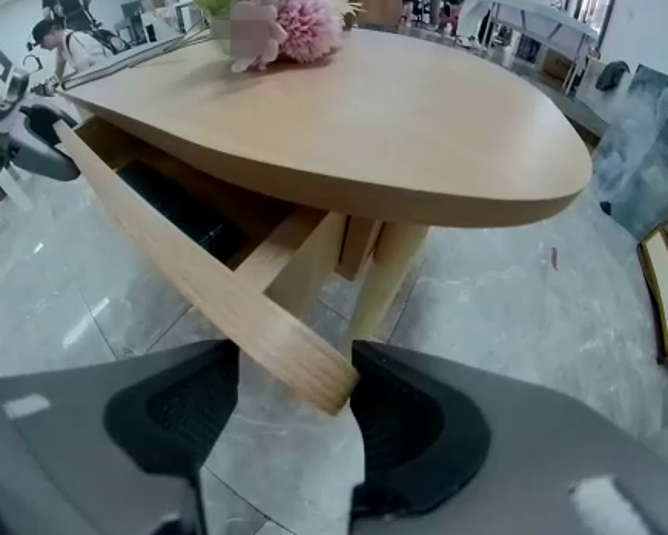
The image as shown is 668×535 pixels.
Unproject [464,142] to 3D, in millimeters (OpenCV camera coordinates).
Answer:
(55, -49, 82)

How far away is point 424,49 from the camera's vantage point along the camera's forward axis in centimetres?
21.6

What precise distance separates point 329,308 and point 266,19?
48.3 centimetres

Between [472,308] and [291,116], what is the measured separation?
0.60 metres

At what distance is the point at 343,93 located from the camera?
0.325 feet

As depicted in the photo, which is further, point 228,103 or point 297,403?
point 297,403

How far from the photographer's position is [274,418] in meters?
0.39

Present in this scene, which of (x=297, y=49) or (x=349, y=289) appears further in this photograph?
(x=349, y=289)

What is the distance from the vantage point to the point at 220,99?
0.09 m

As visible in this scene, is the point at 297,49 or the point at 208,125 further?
the point at 297,49

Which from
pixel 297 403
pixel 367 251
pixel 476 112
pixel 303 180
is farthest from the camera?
pixel 297 403

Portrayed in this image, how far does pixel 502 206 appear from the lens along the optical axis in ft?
0.23

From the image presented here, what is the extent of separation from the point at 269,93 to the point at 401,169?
0.09 metres

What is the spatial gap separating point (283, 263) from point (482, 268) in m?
0.67

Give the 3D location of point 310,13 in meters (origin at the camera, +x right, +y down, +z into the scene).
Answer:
(-0.008, -0.165, 0.097)

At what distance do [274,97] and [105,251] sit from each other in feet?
2.47

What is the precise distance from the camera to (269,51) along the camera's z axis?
105mm

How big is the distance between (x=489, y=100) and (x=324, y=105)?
0.12m

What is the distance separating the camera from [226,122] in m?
0.08

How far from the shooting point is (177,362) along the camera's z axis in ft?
0.20

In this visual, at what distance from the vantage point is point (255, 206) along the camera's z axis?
14.7cm

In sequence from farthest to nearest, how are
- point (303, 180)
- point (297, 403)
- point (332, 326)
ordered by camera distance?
point (332, 326), point (297, 403), point (303, 180)

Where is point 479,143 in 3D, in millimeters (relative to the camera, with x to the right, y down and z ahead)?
(64, -49, 83)
